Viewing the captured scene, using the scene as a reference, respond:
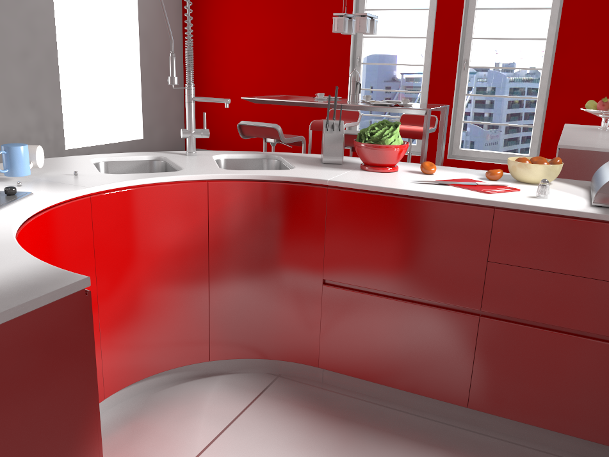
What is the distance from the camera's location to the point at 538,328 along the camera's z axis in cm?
193

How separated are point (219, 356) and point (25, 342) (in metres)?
1.43

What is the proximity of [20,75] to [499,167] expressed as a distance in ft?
17.1

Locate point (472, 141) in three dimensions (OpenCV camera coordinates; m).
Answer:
(1.98, -1.02, 6.72)

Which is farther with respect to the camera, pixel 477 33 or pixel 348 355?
pixel 477 33

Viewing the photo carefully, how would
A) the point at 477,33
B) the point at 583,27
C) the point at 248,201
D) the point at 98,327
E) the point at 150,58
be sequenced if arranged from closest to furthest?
the point at 98,327, the point at 248,201, the point at 583,27, the point at 477,33, the point at 150,58

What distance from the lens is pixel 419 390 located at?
216 centimetres

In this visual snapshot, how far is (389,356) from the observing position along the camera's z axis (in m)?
2.19

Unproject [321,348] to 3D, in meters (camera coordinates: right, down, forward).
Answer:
(0.07, 0.49, 2.30)

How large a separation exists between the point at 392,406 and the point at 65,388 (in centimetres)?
148

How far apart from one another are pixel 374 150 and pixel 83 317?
1.45 metres

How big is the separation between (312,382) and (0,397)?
5.26ft

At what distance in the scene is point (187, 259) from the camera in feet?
7.19

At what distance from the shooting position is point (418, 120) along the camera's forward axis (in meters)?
5.88

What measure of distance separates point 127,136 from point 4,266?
6.84 meters

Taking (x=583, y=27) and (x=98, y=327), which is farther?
(x=583, y=27)

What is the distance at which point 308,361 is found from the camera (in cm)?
235

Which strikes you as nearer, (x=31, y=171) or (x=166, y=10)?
(x=31, y=171)

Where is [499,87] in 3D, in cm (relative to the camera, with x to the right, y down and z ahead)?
(221, -160, 646)

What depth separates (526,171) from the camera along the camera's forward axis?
2151 mm

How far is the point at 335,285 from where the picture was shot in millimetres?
2228

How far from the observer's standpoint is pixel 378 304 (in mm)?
2152

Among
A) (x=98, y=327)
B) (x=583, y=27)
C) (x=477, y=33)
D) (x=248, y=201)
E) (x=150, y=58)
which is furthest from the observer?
(x=150, y=58)
